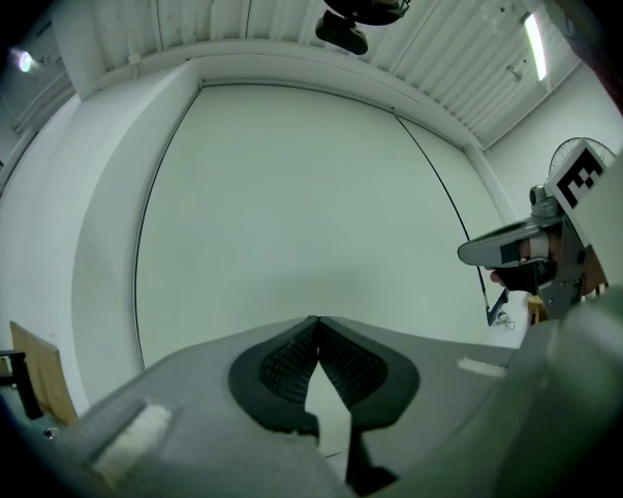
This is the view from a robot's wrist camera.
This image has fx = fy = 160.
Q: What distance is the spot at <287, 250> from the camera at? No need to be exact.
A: About 46 centimeters.
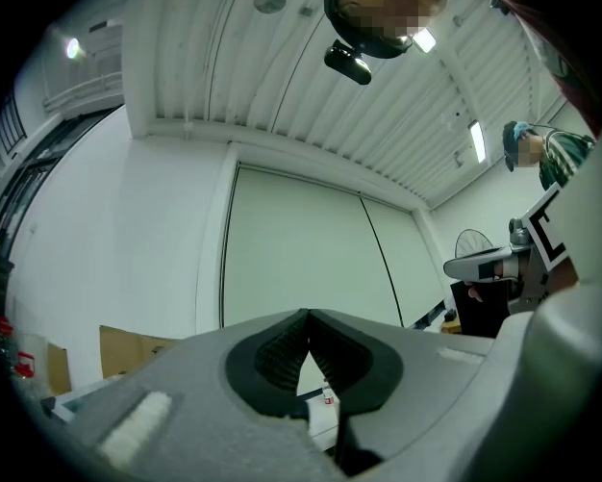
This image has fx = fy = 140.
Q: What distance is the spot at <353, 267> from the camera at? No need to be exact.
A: About 135 centimeters.
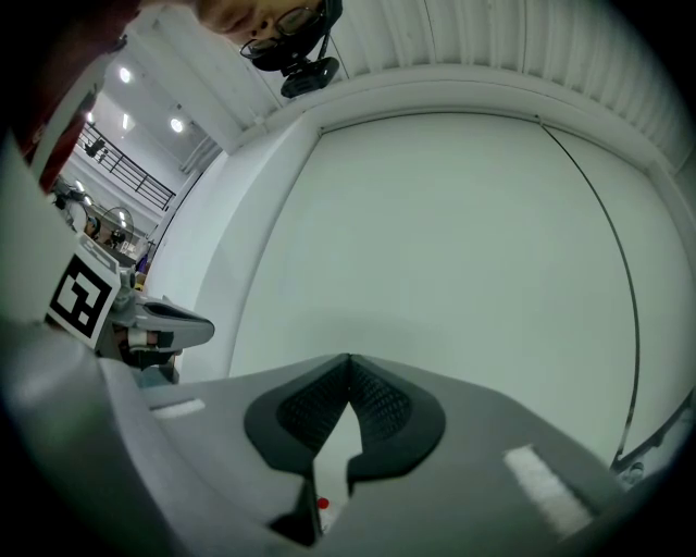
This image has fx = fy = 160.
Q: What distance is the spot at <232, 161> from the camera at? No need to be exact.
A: About 124 centimeters.
